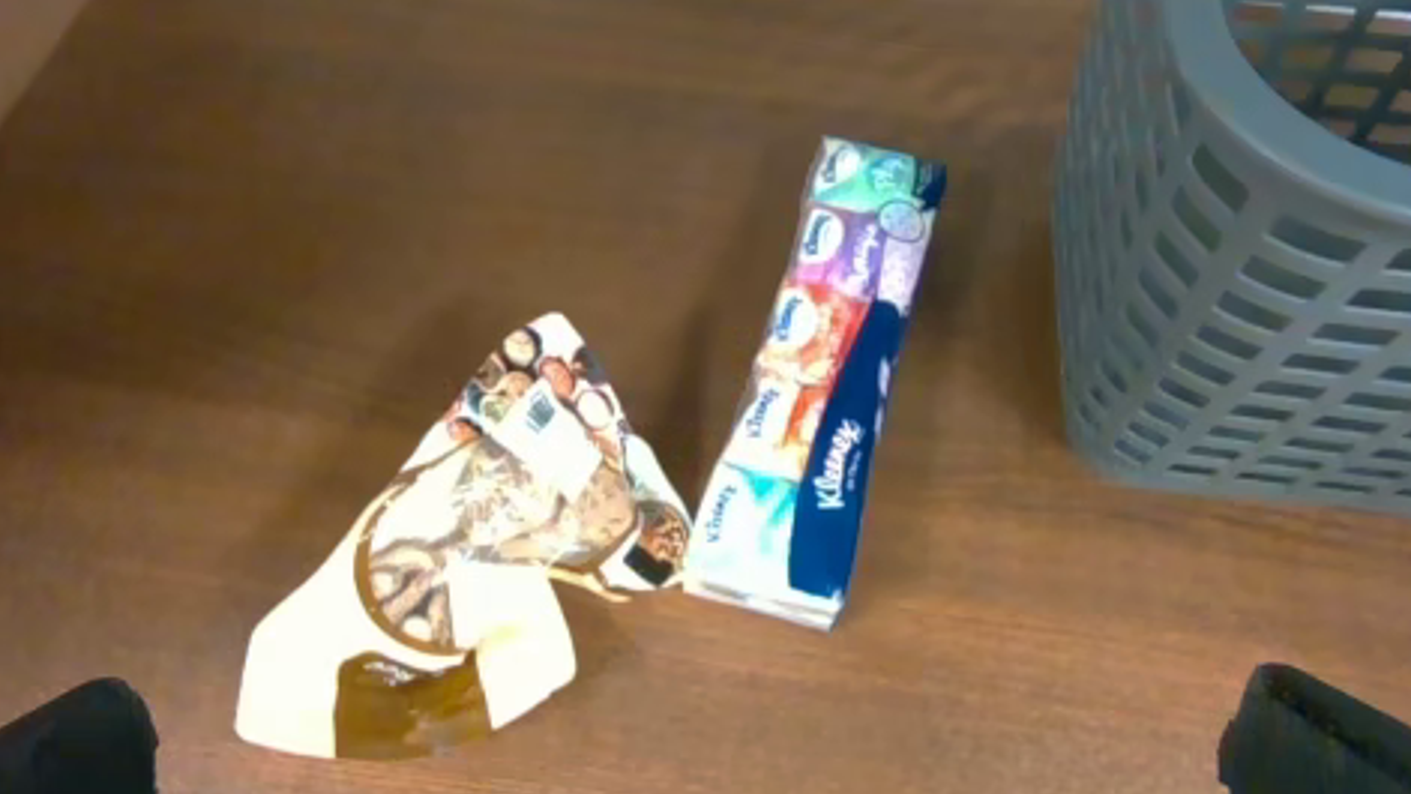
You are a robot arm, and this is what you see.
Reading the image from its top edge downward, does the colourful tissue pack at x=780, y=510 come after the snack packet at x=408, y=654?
no
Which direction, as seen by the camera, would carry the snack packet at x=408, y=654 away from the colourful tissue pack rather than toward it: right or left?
left
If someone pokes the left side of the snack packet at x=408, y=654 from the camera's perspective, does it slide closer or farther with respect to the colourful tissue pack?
closer
